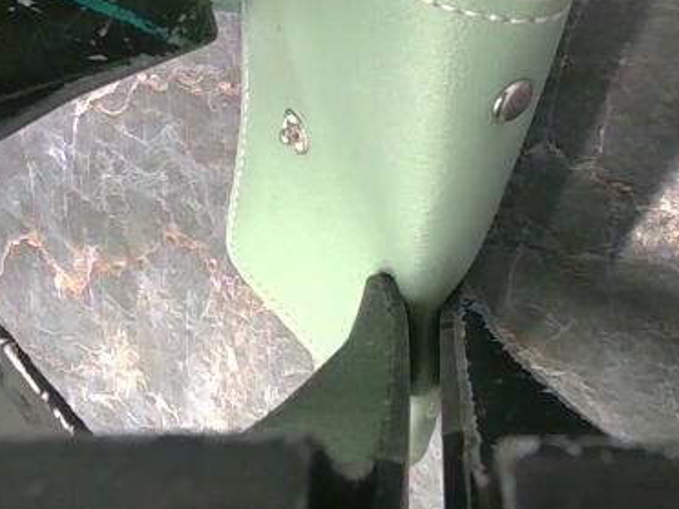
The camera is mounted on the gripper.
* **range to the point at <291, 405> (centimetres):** 8.8
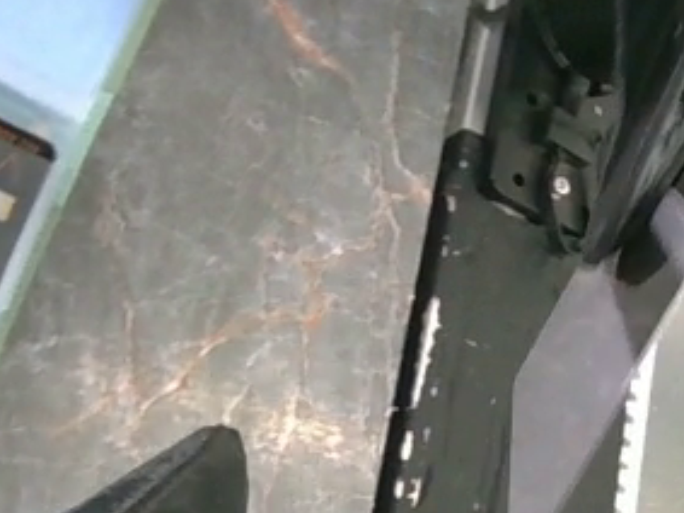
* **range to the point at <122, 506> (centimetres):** 11.2
